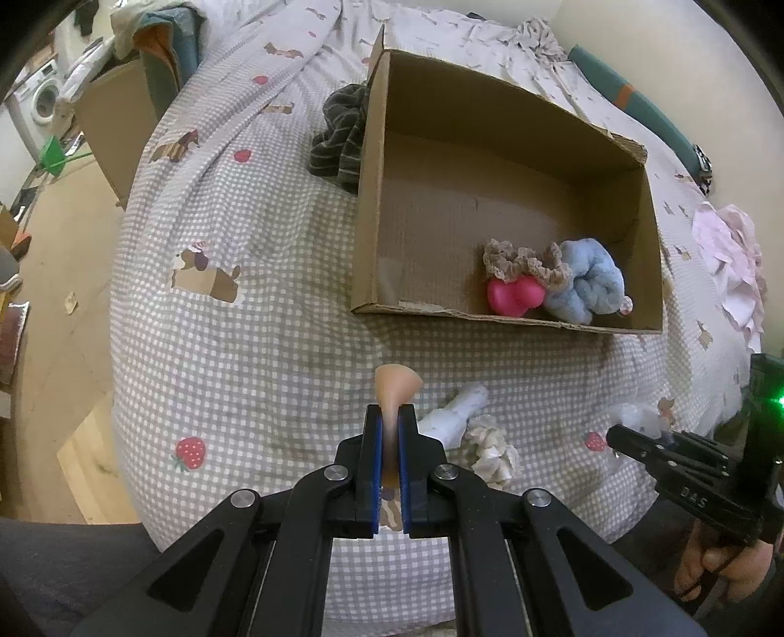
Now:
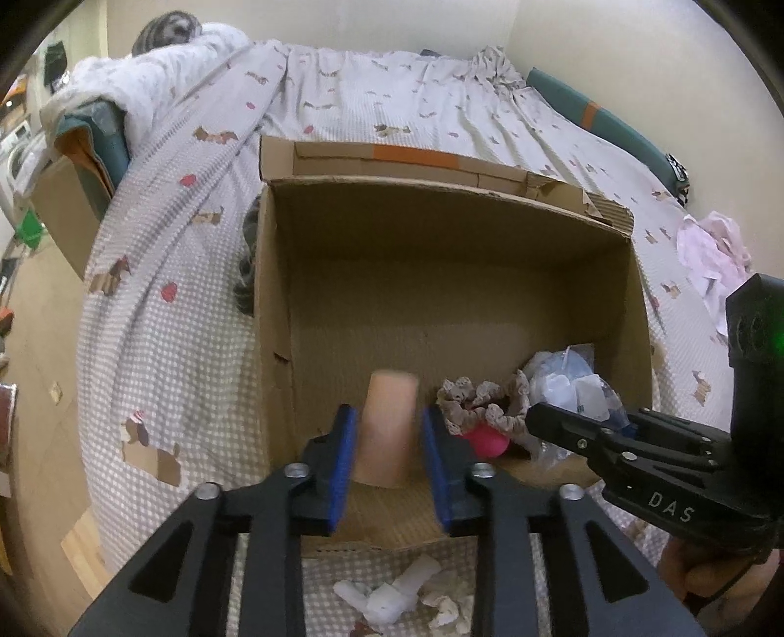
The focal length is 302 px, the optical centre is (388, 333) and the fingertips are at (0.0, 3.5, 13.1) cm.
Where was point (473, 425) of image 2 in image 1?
[516, 274]
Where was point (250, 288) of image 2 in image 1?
[335, 149]
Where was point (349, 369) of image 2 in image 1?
[412, 214]
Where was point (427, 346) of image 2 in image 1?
[476, 212]
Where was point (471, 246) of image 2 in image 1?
[518, 144]
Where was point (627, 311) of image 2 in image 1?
[640, 221]
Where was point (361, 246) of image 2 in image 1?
[434, 124]
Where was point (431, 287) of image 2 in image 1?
[482, 171]
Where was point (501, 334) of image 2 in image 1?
[535, 219]
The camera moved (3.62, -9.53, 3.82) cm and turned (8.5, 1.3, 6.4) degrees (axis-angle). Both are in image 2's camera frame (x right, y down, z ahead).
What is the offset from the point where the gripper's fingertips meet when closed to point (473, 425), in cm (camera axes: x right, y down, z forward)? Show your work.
Same point in image 1: (516, 274)
Lens distortion: too large to triangulate
Depth by eye ≈ 21.1 cm
Right of the camera ≈ 6.3 cm
Down from the camera ≈ 6.8 cm
Offset = (right, down, depth) − fingertips = (6.3, 6.8, 21.1) − (0.0, 3.5, 13.1) = (6.3, 3.3, 8.0) cm
Between the fingers? no
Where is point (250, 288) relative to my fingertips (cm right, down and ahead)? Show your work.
Same point in image 1: (335, 149)
Lens distortion: too large to triangulate
Depth by eye ≈ 24.0 cm
Right of the camera ≈ -12.0 cm
Down from the camera ≈ -3.9 cm
Offset = (right, down, depth) − fingertips = (-12.0, -3.9, 24.0) − (0.0, 3.5, 13.1) = (-12.0, -7.4, 10.9) cm
Between the fingers? no
